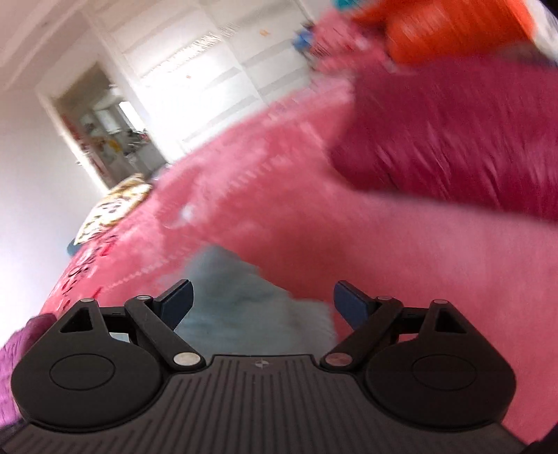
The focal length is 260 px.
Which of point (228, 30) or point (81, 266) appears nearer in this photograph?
point (81, 266)

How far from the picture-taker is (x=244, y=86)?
1.93 m

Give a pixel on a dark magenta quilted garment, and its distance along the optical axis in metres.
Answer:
(453, 139), 0.182 metres

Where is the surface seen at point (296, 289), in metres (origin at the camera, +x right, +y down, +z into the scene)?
(0.022, 0.058, 0.221)

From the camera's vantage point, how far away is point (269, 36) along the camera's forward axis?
1755 millimetres

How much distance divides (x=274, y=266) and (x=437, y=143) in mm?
199

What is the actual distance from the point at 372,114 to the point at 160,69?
214.0cm

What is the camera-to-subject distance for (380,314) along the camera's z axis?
0.257 ft

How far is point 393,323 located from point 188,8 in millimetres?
2410

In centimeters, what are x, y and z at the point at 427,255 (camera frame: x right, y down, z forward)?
(13.1, 2.7, 18.6)

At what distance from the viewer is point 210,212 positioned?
1.391ft

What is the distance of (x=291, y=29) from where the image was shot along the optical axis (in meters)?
1.75

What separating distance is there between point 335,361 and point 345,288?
0.06 m

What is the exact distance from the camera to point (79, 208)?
77.98 inches

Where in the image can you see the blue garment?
(251, 307)

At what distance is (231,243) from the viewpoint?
31.2 centimetres

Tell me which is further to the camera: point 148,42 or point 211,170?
point 148,42

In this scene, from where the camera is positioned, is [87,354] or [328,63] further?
[328,63]

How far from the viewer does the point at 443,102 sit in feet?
0.61
